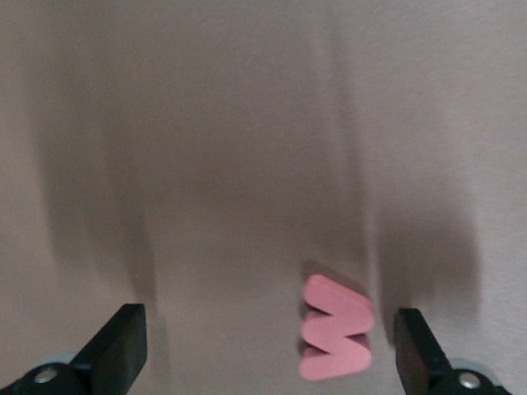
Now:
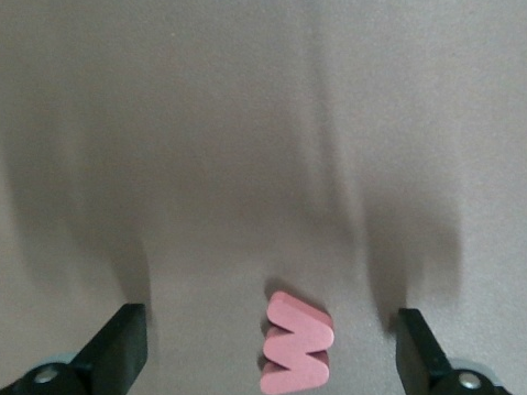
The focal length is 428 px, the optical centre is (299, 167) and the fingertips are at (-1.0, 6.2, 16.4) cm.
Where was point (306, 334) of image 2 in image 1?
[345, 316]
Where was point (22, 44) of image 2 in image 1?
[58, 47]
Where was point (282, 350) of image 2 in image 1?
[320, 333]
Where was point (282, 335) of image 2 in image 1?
[320, 317]
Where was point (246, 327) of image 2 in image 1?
[284, 311]
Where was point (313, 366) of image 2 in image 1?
[353, 350]
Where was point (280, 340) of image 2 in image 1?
[318, 323]
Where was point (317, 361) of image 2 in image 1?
[357, 344]
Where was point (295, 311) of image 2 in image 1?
[333, 293]
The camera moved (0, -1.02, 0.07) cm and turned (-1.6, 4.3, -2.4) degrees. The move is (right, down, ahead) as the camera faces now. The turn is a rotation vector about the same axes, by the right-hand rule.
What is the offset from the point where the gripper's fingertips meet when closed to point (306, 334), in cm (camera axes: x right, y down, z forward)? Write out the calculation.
Match in image 1: (345, 316)
Lens distortion: small
Corrected for the turn = (345, 316) rotated by (1.6, -4.3, 2.4) degrees = (307, 303)
Disparity in y = 303 - 334 = -31 px
Pixels from centre = 303 - 167 = 136 px
Depth = (focal length * move down - pixels from centre * move ahead) / disparity = (428 * (-1.02) - 136 * 0.07) / (-31) = (-436.56 - 9.52) / (-31) = -446.08 / (-31) = 14.4 cm
Right of the camera = (x - centre x) * depth / focal length = (306 - 299) * 14.4 / 428 = 0.2 cm
Down from the camera = (y - centre y) * depth / focal length = (334 - 167) * 14.4 / 428 = 5.6 cm
From the fingertips = (right, down, depth) - fingertips = (0.2, 5.6, 14.4) - (-1.0, 6.2, 16.4) = (1.2, -0.6, -2.0) cm
If I closed now, would that point be between the fingertips? yes
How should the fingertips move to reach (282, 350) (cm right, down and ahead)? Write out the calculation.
Match in image 1: (320, 333)
Lens distortion: small
Corrected for the turn = (320, 333) rotated by (1.6, -4.3, 2.4) degrees = (281, 319)
Disparity in y = 319 - 350 = -31 px
Pixels from centre = 319 - 167 = 152 px
Depth = (focal length * move down - pixels from centre * move ahead) / disparity = (428 * (-1.02) - 152 * 0.07) / (-31) = (-436.56 - 10.64) / (-31) = -447.2 / (-31) = 14.4 cm
Right of the camera = (x - centre x) * depth / focal length = (282 - 299) * 14.4 / 428 = -0.6 cm
Down from the camera = (y - centre y) * depth / focal length = (350 - 167) * 14.4 / 428 = 6.2 cm
From the fingertips = (right, down, depth) - fingertips = (-0.6, 6.2, 14.4) - (-1.0, 6.2, 16.4) = (0.4, 0.0, -2.0) cm
If I closed now, would that point be between the fingertips? yes
